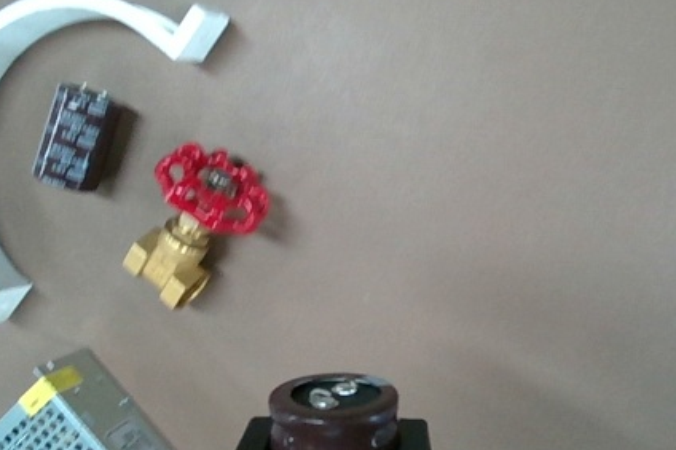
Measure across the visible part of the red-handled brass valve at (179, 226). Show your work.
Physical size ≈ 7.3 cm
Endpoints: (137, 275), (237, 161)
Size in pixels = sqrt((237 - 137)^2 + (275 - 161)^2) = 152 px
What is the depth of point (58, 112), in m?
0.284
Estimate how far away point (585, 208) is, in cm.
27.4
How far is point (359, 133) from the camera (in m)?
0.289
